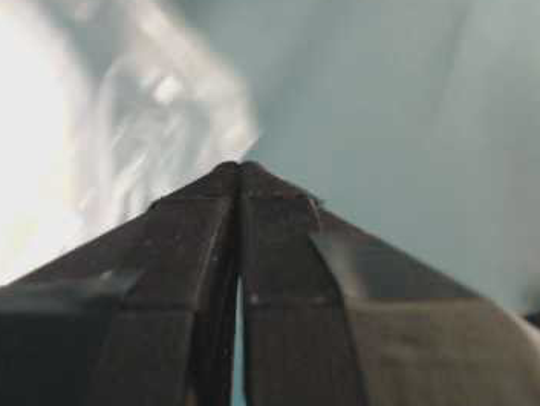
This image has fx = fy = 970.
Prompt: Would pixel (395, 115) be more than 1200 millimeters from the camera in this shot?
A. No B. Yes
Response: A

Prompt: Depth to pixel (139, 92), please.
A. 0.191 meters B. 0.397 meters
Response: B

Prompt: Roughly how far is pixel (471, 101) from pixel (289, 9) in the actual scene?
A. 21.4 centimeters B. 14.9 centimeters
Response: B

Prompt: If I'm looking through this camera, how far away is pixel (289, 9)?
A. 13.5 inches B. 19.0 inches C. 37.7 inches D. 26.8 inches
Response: B

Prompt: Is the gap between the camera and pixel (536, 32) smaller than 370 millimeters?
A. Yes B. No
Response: B

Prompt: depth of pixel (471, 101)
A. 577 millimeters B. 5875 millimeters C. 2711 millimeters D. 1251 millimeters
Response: A

